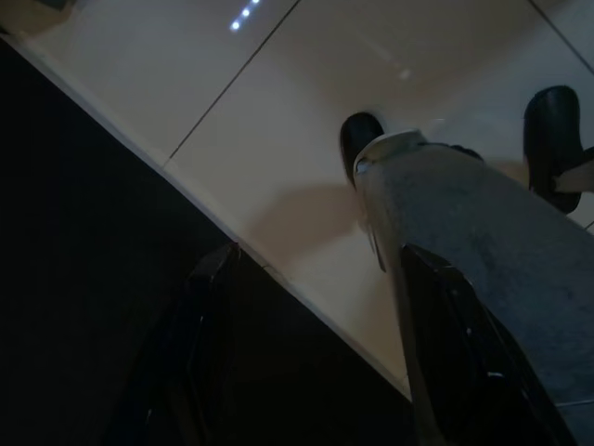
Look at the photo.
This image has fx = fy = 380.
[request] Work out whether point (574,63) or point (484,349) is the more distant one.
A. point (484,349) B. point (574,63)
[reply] B
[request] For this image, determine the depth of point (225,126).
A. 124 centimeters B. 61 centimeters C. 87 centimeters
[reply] B
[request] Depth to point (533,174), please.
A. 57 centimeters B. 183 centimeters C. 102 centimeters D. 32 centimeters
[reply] A
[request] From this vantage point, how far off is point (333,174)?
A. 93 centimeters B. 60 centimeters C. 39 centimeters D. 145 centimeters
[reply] B
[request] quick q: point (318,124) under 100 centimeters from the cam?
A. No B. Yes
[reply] B
